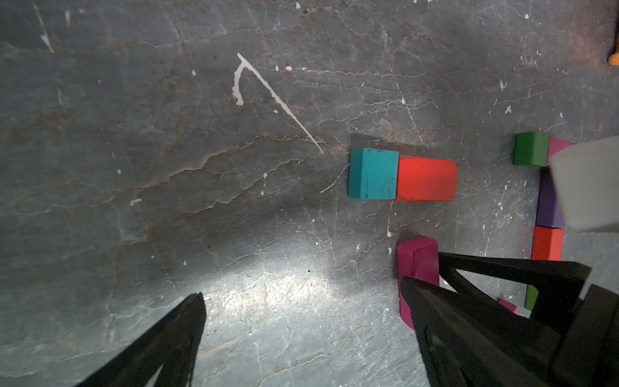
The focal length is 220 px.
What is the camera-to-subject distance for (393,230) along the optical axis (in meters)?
0.167

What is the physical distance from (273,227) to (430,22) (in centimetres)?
18.5

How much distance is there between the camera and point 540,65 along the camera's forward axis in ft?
0.760

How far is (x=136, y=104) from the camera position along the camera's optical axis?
0.101 metres

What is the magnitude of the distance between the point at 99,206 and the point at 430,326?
5.87 inches

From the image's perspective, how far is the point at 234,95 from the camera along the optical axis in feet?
0.383

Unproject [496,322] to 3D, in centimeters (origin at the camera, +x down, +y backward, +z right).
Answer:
(5.9, -10.0, 8.7)

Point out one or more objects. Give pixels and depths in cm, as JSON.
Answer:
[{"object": "magenta block", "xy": [417, 264], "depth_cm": 16.1}]

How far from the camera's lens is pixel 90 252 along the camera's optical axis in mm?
98

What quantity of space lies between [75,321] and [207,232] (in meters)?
0.065

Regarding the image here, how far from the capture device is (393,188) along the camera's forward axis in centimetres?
14.4

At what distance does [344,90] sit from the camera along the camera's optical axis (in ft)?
0.465

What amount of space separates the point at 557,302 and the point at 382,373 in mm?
124

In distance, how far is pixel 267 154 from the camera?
0.412 feet

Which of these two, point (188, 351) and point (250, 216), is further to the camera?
point (250, 216)

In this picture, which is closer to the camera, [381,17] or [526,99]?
[381,17]

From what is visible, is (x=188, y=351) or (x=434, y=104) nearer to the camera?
(x=188, y=351)

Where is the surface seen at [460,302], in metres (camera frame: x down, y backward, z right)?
(0.059, -0.116, 0.082)
